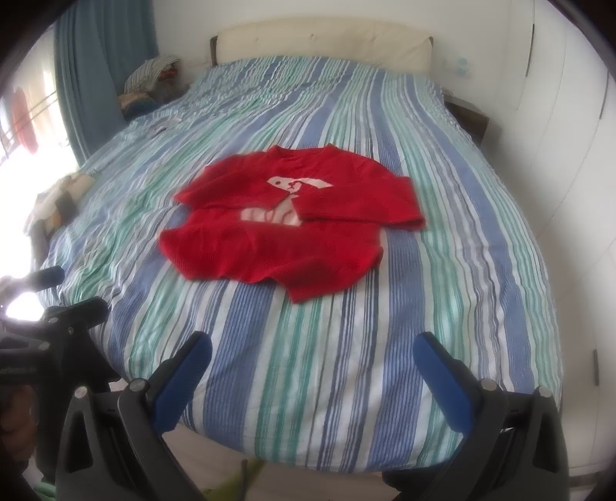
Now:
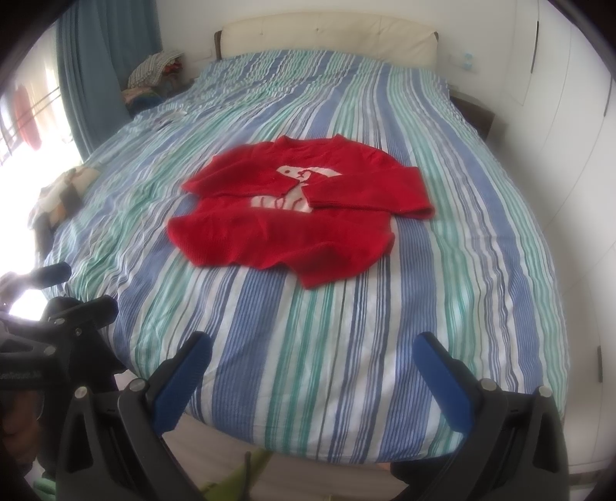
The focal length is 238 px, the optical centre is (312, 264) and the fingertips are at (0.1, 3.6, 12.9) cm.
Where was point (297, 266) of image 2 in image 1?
[285, 280]
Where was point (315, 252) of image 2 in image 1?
[303, 266]
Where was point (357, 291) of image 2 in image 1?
[344, 305]
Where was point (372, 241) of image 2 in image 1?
[360, 254]
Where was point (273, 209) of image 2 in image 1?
[262, 223]
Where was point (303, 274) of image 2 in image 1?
[292, 288]
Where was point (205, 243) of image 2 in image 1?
[195, 256]
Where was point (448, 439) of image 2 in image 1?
[437, 449]
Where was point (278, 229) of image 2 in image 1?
[267, 243]
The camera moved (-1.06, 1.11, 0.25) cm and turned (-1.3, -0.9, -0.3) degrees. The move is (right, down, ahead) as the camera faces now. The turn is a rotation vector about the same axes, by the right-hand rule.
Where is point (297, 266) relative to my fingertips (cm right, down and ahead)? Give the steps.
Match in image 1: (285, 280)
Lens distortion: small
Without the rotation = (285, 280) rotated by (1.3, 0.9, 0.3) degrees = (289, 274)
Parallax in x = 289 - 297 = -8 px, too small to triangulate
Depth ≈ 29.5 cm
Right of the camera = (x - centre x) × depth / focal length = (297 - 312) × 29.5 / 238 = -1.9 cm
Down from the camera = (y - centre y) × depth / focal length = (266 - 264) × 29.5 / 238 = 0.2 cm
Offset = (right, down, depth) - fingertips = (-1.9, 0.2, 29.5) - (0.1, 3.6, 12.9) = (-2.0, -3.4, 16.6) cm
Is that point where the fingertips would close? no
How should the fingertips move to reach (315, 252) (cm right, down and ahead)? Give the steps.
Match in image 1: (303, 266)
Lens distortion: small
Without the rotation = (303, 266) rotated by (1.3, 0.9, 0.3) degrees = (307, 261)
Parallax in y = 261 - 252 = 9 px, too small to triangulate
Depth ≈ 29.8 cm
Right of the camera = (x - centre x) × depth / focal length = (315 - 312) × 29.8 / 238 = 0.4 cm
Down from the camera = (y - centre y) × depth / focal length = (252 - 264) × 29.8 / 238 = -1.5 cm
Offset = (right, down, depth) - fingertips = (0.4, -1.5, 29.8) - (0.1, 3.6, 12.9) = (0.3, -5.1, 16.9) cm
Is that point where the fingertips would close? no
